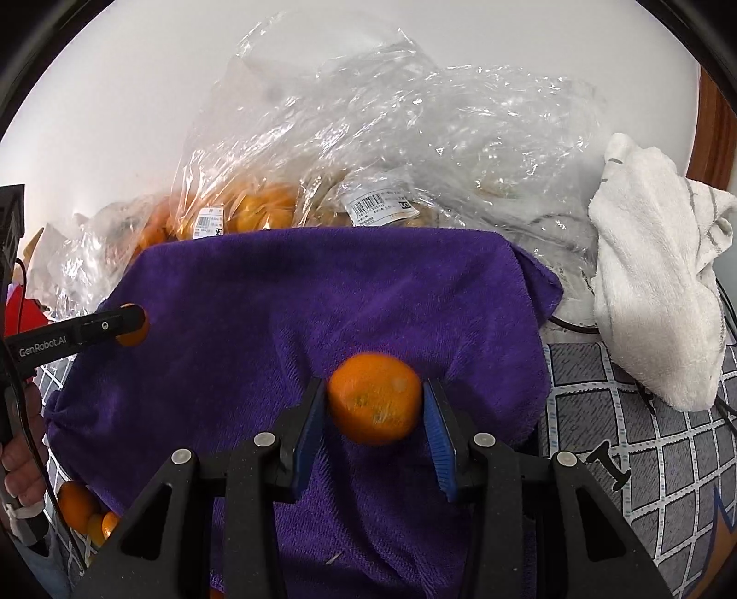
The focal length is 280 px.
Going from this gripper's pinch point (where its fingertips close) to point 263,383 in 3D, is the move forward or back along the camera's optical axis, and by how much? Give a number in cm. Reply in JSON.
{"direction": "forward", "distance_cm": 2.2}

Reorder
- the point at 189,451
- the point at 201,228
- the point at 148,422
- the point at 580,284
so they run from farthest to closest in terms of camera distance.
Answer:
the point at 201,228 > the point at 580,284 > the point at 148,422 > the point at 189,451

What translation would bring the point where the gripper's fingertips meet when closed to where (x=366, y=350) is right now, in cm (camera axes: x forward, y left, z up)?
(2.6, 0.5, 1.6)

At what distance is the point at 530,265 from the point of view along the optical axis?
0.151 meters

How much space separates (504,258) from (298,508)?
17.0 cm

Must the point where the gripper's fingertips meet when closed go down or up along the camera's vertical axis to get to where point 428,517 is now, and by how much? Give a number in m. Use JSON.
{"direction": "down", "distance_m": 0.050}

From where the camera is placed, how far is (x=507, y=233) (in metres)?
0.200

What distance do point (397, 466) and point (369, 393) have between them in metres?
0.043

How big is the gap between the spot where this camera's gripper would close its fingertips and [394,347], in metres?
0.033

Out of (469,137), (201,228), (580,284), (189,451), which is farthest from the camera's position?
(201,228)

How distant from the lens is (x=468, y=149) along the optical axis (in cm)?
20.9

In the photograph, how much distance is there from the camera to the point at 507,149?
19.9 centimetres

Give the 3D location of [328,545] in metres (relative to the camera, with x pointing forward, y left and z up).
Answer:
(0.094, 0.020, -0.103)

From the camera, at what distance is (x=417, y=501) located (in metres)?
0.102

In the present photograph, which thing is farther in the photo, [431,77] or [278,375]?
[431,77]

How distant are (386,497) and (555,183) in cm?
26.9

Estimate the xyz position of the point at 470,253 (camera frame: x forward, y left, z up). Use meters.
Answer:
(0.158, -0.057, 0.036)

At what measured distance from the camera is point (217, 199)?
0.255 metres

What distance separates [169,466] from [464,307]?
0.512 ft

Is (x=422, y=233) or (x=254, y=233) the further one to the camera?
(x=254, y=233)

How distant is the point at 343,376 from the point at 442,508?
72mm

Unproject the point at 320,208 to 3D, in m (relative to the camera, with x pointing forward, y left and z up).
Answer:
(0.210, 0.042, 0.083)

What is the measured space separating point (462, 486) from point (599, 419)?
0.108 metres

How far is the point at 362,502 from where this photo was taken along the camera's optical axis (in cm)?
10.7

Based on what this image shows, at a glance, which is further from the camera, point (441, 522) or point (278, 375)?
point (278, 375)

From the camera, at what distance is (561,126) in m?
0.165

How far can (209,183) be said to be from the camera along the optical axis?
25.7 cm
